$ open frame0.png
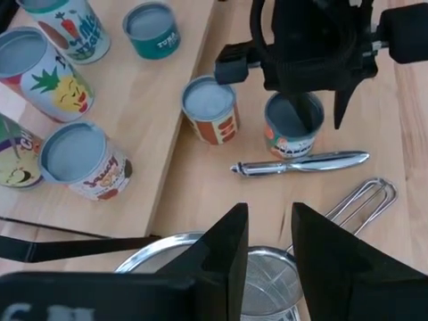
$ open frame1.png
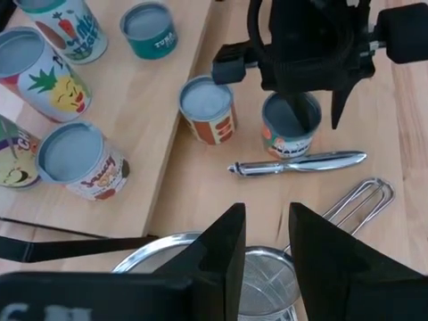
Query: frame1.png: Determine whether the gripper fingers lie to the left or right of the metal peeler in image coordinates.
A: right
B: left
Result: B
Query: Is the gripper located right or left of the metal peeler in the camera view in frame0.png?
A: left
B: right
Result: A
